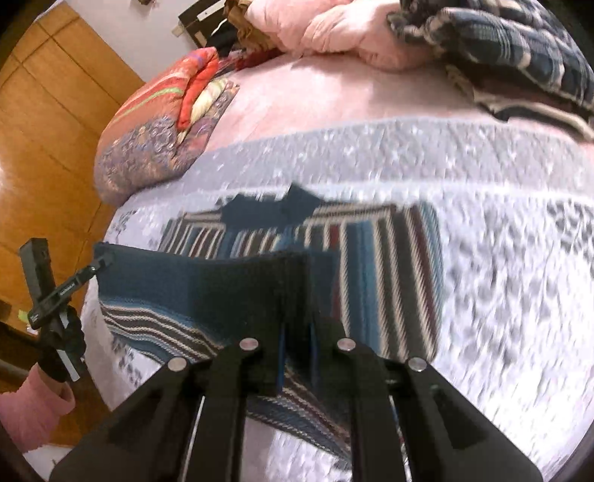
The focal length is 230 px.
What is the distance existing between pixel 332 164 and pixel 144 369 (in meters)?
0.56

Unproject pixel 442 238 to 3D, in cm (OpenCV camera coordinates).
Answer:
(18.1, -0.4, 25.0)

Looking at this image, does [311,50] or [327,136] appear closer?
[327,136]

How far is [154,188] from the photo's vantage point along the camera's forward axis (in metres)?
0.65

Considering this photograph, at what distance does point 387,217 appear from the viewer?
0.27 m

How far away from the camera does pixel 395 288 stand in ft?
0.74

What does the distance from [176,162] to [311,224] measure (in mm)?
429

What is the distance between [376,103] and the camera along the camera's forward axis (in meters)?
0.40

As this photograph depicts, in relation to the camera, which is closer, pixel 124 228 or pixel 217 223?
pixel 217 223

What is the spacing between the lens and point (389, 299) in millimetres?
226

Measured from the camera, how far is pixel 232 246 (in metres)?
0.35

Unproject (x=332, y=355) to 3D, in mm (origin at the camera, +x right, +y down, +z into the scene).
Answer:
(13, 41, 75)

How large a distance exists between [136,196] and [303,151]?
0.67 metres

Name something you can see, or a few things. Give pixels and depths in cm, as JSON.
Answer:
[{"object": "sweater", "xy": [390, 261], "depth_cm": 24.3}]

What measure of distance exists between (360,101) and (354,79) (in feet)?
0.39

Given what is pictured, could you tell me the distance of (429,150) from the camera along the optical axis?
303 mm

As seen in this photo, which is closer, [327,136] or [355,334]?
[355,334]

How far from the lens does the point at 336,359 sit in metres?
0.07
